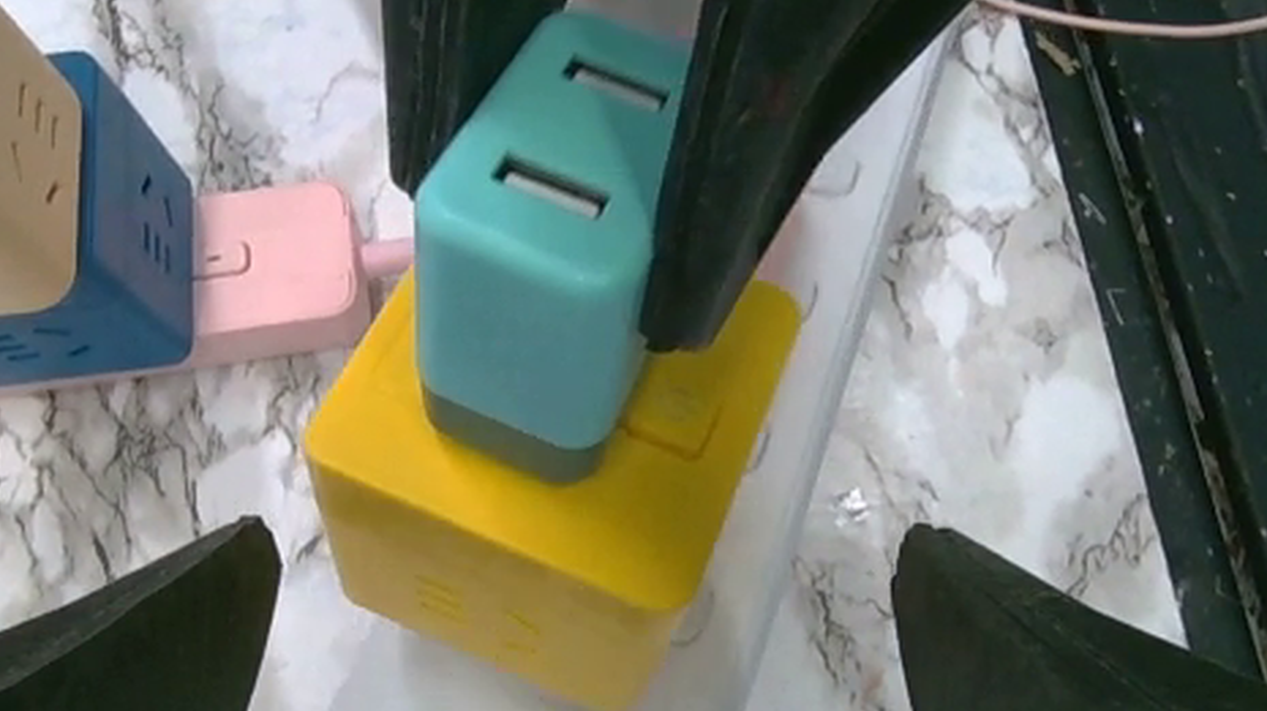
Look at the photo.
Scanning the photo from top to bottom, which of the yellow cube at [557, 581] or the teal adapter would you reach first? The teal adapter
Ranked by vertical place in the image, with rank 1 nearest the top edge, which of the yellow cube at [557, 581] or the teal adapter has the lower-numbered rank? The teal adapter
